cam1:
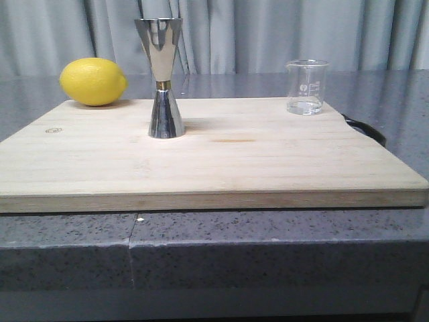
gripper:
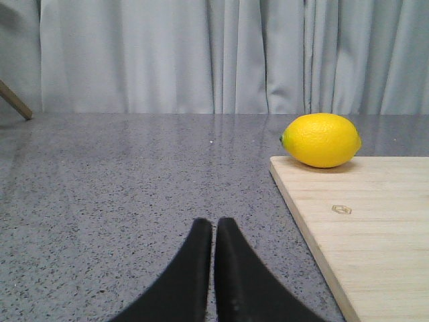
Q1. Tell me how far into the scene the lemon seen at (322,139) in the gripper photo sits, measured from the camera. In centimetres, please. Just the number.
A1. 36.6

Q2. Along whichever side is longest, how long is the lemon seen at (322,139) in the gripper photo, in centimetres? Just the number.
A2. 9.1

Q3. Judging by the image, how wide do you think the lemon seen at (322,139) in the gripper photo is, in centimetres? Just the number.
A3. 6.4

